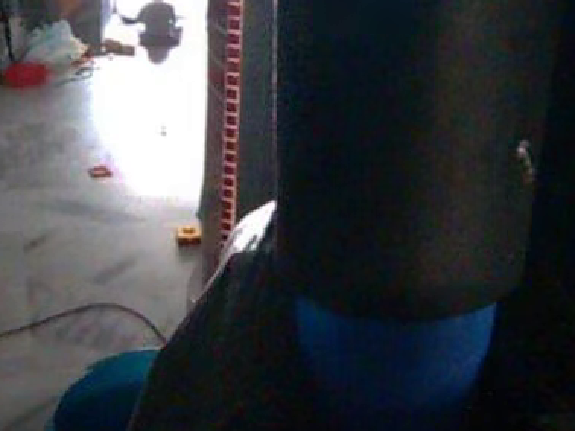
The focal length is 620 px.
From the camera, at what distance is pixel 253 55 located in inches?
30.40

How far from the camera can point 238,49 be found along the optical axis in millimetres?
769

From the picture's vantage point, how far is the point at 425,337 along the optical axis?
0.060 m

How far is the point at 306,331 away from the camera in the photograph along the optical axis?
0.208ft

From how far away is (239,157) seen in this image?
0.831 metres

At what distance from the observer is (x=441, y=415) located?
63 mm

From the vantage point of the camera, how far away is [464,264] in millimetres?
59

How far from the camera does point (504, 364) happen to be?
6.3 centimetres

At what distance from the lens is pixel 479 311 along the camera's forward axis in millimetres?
61
